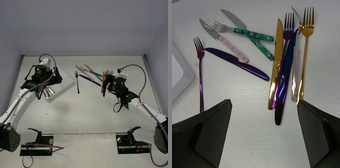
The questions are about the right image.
How far is it, along the gripper's heading, from the fingertips to the gold knife seen at (276, 59)? (in inches)
6.2 in

What left-right shift would put the TCP in line with the gold knife seen at (276, 59)? (in inches)
1.0 in right

